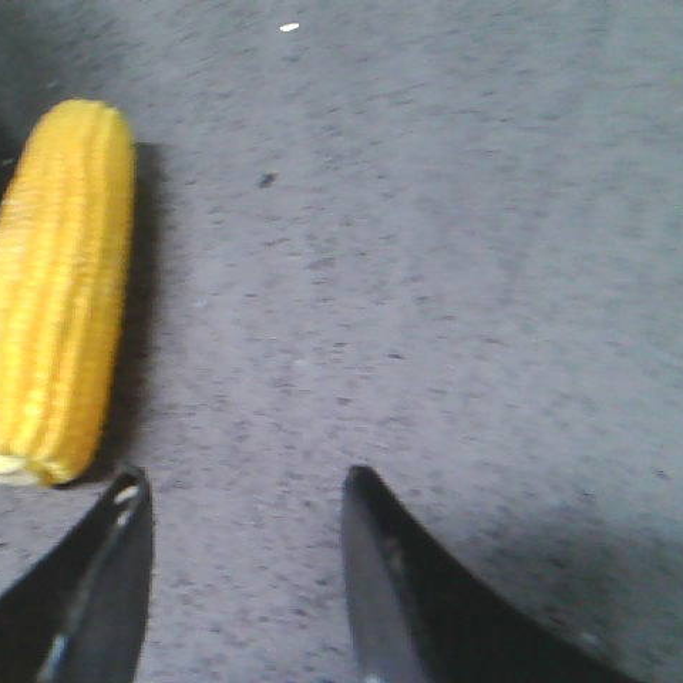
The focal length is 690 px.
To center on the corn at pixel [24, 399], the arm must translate left.
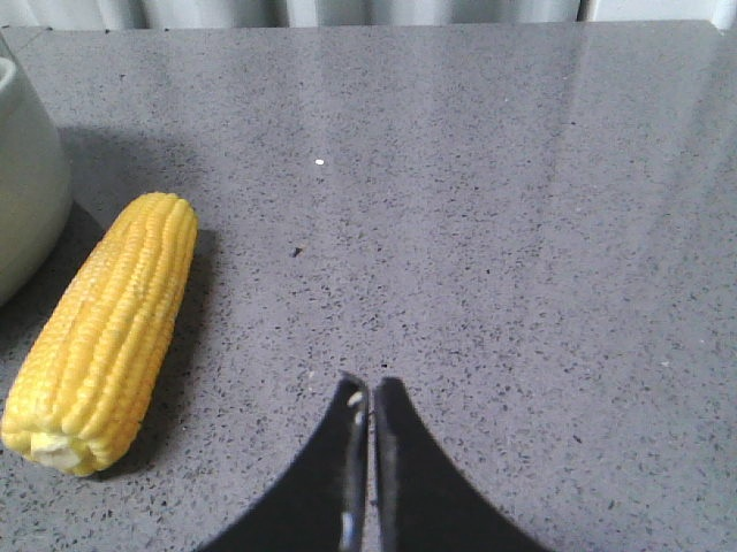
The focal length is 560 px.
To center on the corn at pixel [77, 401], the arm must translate left.
